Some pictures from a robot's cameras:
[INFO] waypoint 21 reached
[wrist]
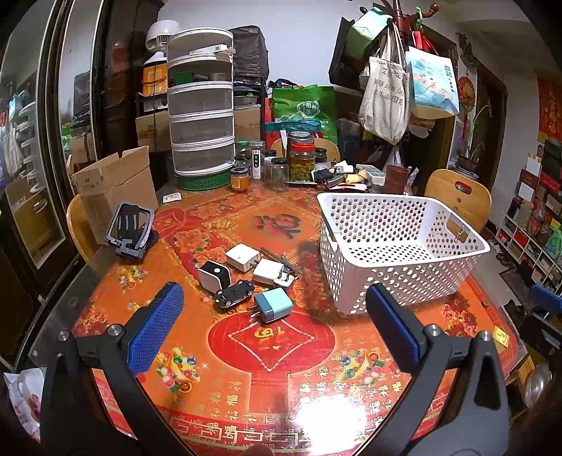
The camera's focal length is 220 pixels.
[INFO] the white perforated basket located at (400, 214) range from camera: 436 mm
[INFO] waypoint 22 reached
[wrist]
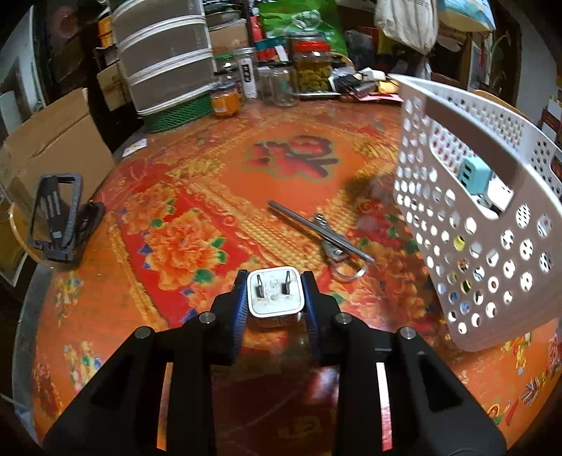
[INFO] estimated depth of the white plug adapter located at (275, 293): 97 mm
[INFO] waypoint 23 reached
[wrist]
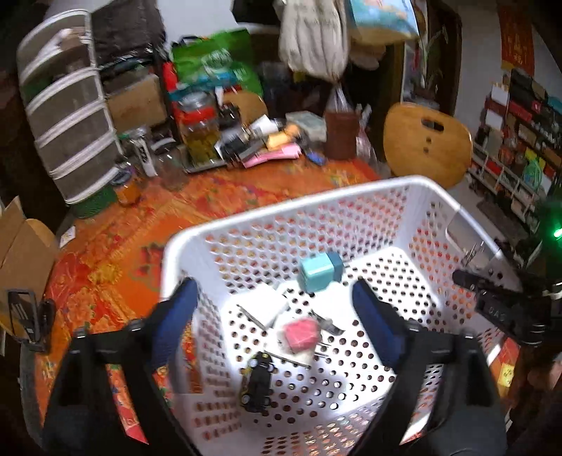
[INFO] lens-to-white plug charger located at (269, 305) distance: 233 mm
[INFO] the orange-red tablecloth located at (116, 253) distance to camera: 355 mm
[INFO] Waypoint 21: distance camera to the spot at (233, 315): 320 mm
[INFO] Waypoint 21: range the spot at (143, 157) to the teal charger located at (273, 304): 531 mm
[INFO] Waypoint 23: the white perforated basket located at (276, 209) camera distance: 211 mm
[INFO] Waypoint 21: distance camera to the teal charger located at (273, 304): 301 mm
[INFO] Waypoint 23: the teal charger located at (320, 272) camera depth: 242 mm
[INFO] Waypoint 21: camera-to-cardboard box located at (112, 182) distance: 394 mm
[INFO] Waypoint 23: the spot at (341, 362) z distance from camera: 197 mm
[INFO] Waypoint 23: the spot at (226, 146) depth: 513 mm
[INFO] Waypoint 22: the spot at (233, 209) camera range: 234 mm
